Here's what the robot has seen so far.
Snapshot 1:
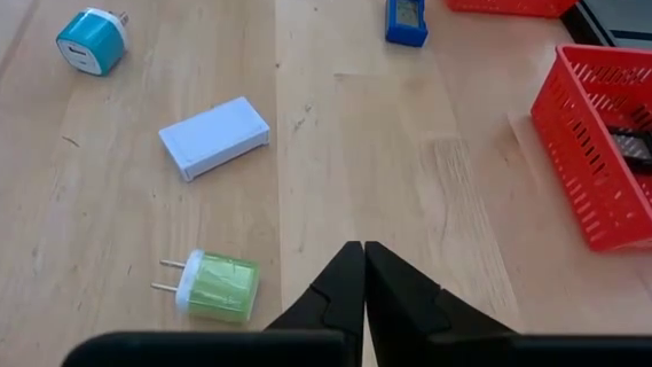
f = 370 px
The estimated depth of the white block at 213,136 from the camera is 23.6 cm.
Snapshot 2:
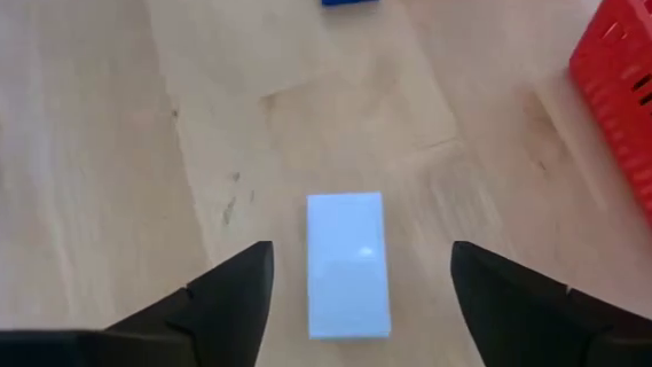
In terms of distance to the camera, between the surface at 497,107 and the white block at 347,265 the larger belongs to the surface at 497,107.
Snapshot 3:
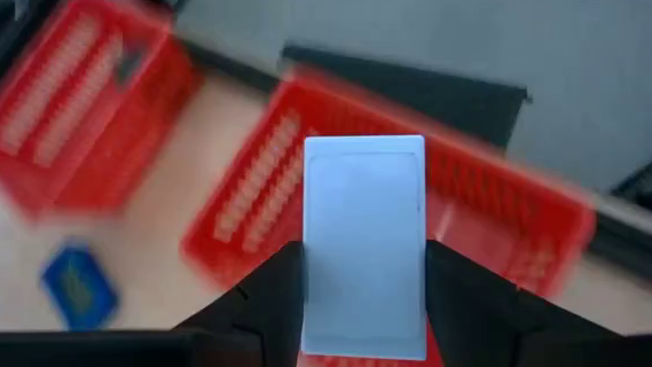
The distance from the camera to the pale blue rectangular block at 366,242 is 10.3 cm.
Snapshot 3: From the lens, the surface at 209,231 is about 19.0 cm away.
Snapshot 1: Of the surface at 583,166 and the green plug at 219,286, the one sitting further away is the surface at 583,166.
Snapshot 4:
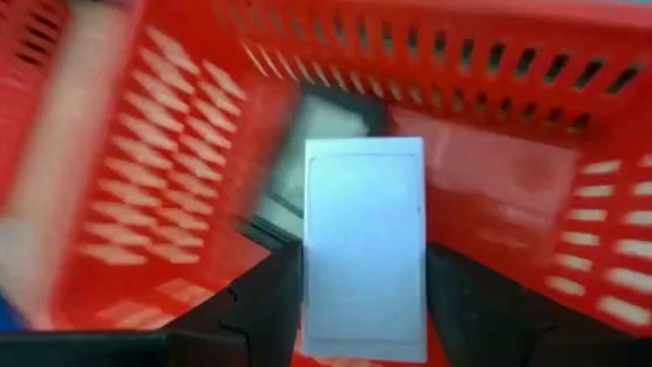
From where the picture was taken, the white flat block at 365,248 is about 10.4 cm away.
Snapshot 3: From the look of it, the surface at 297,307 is 8.6 cm from the camera.
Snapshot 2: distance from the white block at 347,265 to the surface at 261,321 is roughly 7.0 cm
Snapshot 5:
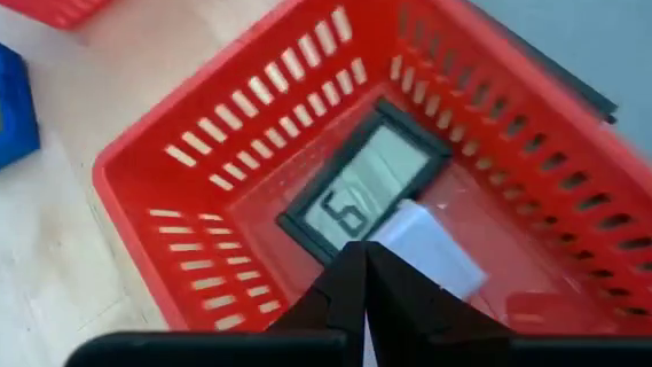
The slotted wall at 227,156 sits 13.8 cm from the camera.
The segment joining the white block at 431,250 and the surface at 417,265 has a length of 0.7 cm.
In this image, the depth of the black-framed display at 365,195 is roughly 13.8 cm.
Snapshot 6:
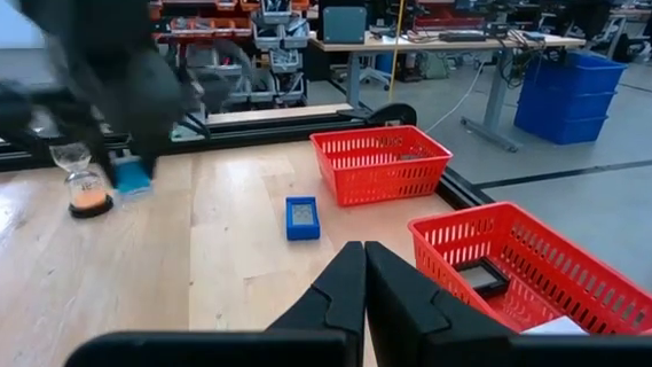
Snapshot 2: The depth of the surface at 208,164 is 19.1 cm.
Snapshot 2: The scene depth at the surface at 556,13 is 20.9 cm.
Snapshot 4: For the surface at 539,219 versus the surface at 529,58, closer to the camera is the surface at 529,58.
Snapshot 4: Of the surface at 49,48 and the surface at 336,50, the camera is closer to the surface at 336,50.
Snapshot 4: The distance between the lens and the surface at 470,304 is 7.7 cm.
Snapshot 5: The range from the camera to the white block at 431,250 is 11.8 cm.
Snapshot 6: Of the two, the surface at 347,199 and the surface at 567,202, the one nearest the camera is the surface at 347,199.
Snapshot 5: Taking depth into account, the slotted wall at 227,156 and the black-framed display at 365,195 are 5.3 cm apart.
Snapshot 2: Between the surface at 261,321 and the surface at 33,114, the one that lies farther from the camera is the surface at 33,114.
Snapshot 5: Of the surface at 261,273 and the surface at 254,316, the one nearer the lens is the surface at 254,316.
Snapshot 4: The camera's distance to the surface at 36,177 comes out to 20.0 cm.
